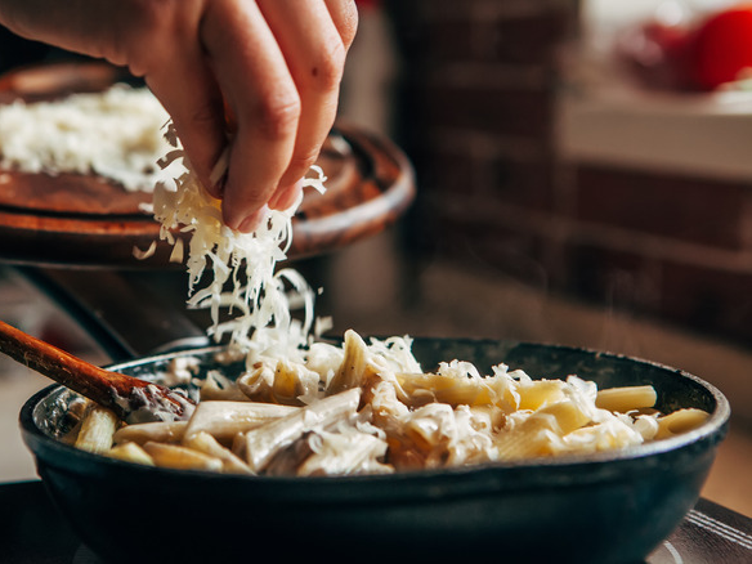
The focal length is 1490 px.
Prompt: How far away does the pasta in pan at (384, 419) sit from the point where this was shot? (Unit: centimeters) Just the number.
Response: 53.9

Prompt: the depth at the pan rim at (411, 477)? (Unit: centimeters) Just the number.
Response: 45.6

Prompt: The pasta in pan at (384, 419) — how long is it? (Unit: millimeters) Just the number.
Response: 232

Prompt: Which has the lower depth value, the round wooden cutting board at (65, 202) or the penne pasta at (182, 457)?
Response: penne pasta

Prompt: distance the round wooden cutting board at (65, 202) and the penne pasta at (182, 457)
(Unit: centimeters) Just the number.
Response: 26.4

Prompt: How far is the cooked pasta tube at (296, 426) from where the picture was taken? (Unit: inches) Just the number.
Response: 20.7

